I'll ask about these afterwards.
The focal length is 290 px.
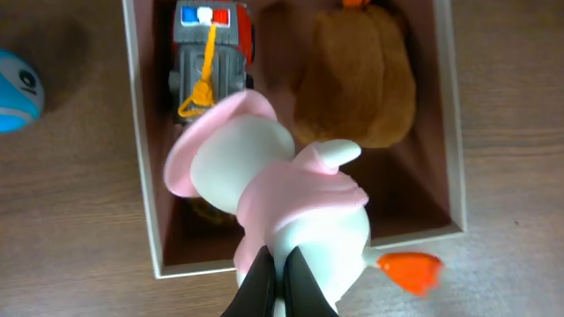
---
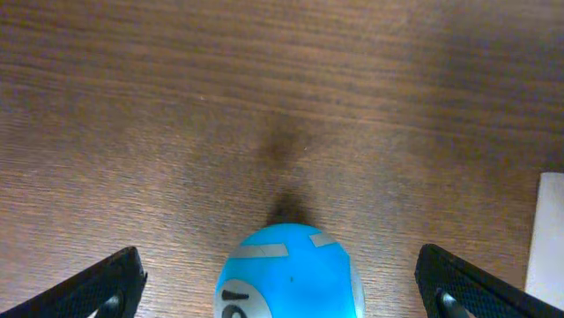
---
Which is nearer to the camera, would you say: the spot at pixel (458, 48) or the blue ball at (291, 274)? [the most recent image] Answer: The blue ball at (291, 274).
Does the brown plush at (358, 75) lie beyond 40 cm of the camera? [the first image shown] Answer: Nope.
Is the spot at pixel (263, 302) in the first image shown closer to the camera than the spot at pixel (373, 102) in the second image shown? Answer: Yep.
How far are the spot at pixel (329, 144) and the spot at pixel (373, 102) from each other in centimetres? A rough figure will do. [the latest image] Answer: About 3 cm.
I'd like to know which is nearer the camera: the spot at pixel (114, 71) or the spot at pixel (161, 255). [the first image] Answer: The spot at pixel (161, 255).
